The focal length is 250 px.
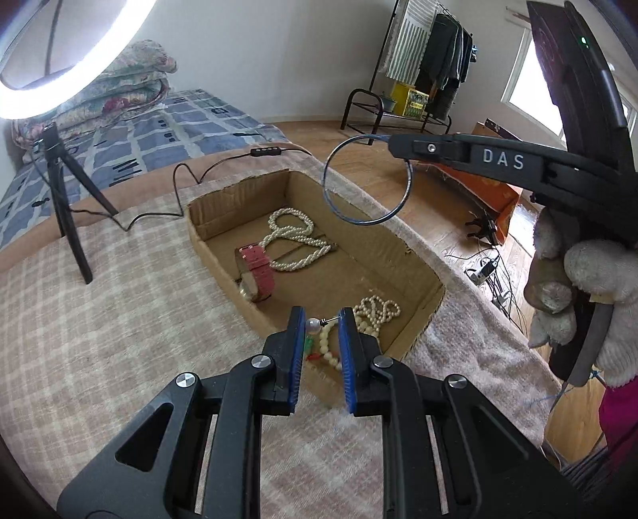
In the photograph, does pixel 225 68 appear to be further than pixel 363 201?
Yes

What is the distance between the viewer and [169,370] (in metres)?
0.176

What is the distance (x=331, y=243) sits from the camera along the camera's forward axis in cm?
32.8

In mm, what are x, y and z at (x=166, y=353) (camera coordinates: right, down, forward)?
(-146, 97, 186)

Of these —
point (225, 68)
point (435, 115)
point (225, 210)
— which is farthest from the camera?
point (435, 115)

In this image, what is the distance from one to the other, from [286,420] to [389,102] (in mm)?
2070

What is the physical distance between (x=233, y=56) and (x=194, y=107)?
0.674m

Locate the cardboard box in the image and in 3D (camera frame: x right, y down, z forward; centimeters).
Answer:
(403, 255), at (9.7, 0.4, 27.5)

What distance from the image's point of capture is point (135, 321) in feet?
0.644

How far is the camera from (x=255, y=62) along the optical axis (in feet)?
3.980

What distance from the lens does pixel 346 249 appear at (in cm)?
32.6

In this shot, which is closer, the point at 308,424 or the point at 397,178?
the point at 308,424

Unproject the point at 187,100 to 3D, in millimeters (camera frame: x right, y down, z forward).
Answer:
(-623, -706, 871)

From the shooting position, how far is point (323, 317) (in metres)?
0.250

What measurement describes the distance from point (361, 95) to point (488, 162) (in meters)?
2.110

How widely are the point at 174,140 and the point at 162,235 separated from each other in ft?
1.360

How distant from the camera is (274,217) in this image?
1.100 feet

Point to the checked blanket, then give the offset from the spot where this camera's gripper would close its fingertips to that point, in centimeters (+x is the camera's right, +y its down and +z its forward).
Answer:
(120, 319), offset (-21.3, 3.8, 6.0)

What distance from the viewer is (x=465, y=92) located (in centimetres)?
218.0
